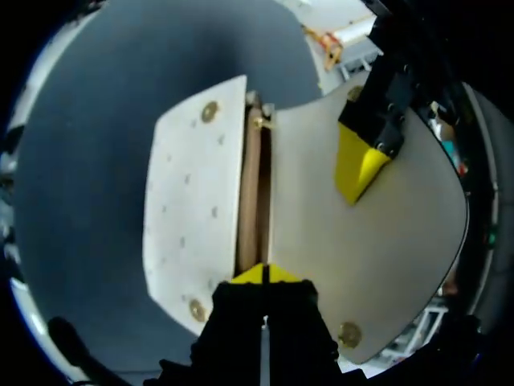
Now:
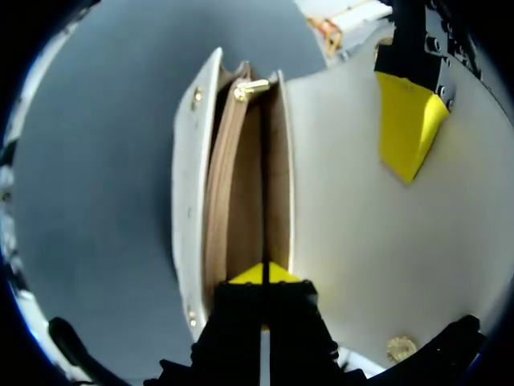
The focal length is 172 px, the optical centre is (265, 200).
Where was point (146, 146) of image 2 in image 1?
[141, 152]
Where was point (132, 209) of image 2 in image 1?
[125, 207]
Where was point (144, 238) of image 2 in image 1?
[133, 234]
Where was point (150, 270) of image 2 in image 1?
[136, 264]
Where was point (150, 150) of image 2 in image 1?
[144, 156]
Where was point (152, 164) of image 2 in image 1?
[145, 168]
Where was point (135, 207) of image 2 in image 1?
[127, 205]
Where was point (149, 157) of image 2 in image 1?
[143, 161]
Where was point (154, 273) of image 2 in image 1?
[140, 266]
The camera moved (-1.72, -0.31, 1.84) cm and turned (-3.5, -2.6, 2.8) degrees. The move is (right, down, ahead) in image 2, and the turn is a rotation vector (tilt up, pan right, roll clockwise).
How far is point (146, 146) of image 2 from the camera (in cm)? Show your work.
Same point in image 1: (141, 152)
Lens distortion: too large to triangulate
Estimated depth: about 14.8 cm
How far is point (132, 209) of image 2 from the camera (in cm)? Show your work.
Same point in image 1: (125, 207)
Lens distortion: too large to triangulate
Estimated depth: about 14.0 cm
